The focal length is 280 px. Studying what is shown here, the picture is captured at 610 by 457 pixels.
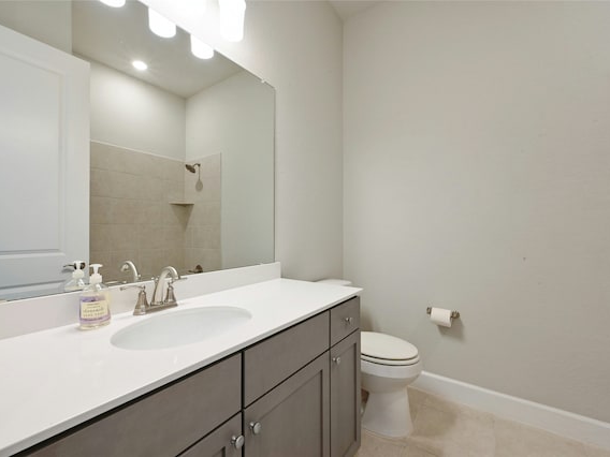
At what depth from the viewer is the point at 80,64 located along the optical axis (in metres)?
0.88

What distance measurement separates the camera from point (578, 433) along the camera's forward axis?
1.42 meters

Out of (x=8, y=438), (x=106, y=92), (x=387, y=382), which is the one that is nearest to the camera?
(x=8, y=438)

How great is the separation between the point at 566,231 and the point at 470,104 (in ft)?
2.95

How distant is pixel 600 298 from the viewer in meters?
1.39

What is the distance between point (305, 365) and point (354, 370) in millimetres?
435

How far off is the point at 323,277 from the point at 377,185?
31.4 inches

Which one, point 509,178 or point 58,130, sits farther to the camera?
point 509,178

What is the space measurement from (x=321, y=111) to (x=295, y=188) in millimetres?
666

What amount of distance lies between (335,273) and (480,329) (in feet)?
3.26

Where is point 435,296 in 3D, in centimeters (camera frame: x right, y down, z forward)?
(86, 45, 184)

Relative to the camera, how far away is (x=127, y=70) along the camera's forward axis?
1012mm

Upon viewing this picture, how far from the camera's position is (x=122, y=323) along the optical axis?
831 mm

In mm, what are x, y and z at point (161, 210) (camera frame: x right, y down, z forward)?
(-566, -70, 1101)

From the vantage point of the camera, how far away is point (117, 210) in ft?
3.18

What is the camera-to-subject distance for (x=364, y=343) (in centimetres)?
160

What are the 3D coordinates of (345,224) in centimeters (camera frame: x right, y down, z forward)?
(33, -3, 225)

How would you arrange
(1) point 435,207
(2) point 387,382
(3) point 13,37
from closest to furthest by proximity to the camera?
(3) point 13,37, (2) point 387,382, (1) point 435,207

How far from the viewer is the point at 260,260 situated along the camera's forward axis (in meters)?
1.51

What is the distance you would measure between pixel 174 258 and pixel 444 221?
1.60 m

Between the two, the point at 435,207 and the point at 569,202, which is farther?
the point at 435,207

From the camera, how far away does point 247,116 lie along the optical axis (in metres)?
1.47
